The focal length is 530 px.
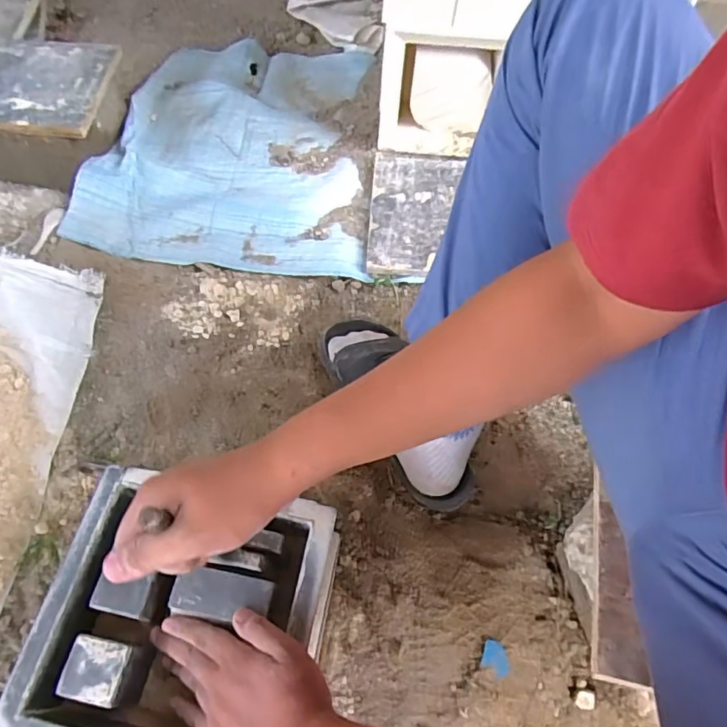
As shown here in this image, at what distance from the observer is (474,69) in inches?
34.73

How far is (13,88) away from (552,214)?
85.4 centimetres

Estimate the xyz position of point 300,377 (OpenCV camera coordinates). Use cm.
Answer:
(-8.9, 2.0, 73.3)

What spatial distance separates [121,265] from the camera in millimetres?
834

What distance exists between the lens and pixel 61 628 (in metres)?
0.447

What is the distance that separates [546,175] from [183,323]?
527mm

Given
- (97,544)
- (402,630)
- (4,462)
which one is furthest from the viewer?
(4,462)

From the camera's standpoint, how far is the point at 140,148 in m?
0.921

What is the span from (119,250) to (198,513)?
659 millimetres

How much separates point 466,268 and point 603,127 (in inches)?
6.38

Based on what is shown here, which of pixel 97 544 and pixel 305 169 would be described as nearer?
pixel 97 544

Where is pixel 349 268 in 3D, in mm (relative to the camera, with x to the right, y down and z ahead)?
(-23, -145, 831)

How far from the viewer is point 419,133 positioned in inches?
37.72

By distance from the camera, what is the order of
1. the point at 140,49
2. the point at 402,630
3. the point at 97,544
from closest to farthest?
the point at 97,544
the point at 402,630
the point at 140,49

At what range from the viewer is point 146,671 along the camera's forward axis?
481 millimetres

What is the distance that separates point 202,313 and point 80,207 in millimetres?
289

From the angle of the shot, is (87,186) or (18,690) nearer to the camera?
(18,690)

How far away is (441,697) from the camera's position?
20.69 inches

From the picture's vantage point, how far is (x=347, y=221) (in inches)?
35.04

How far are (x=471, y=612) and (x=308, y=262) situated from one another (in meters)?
0.543

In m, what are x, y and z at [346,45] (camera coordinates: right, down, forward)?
(-0.037, -0.656, 1.137)

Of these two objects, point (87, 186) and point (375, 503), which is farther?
point (87, 186)

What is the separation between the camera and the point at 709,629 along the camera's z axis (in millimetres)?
330
